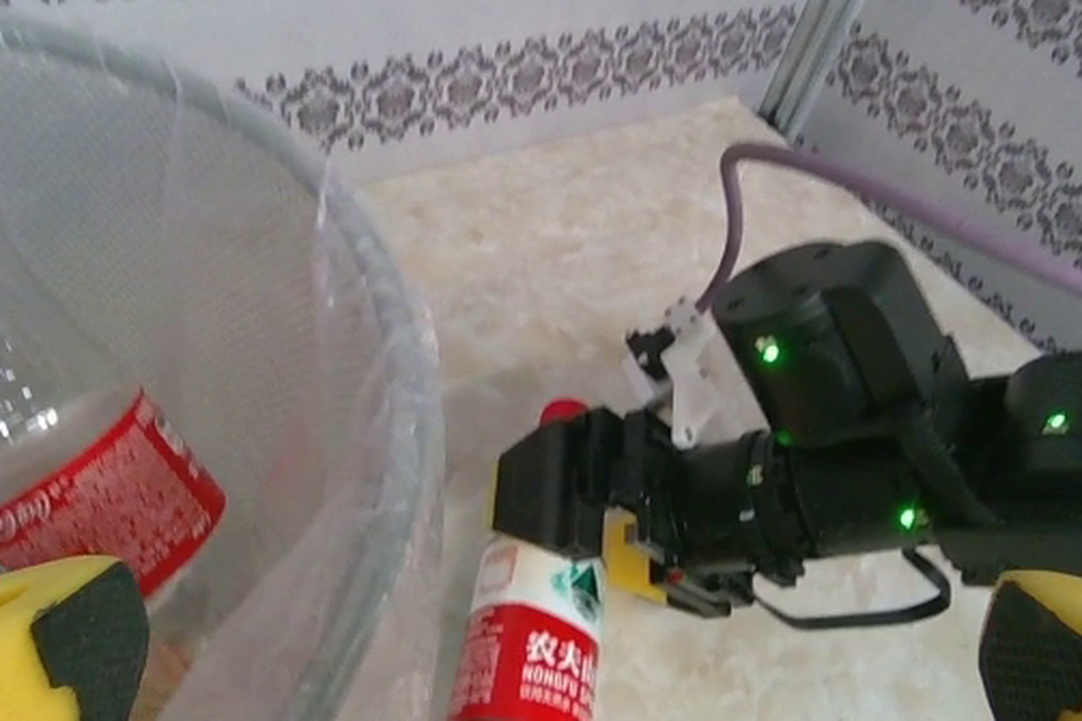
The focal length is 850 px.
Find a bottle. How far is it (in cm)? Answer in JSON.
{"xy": [519, 719], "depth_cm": 34.0}
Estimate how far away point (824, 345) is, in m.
0.281
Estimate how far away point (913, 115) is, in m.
0.805
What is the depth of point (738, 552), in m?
0.345
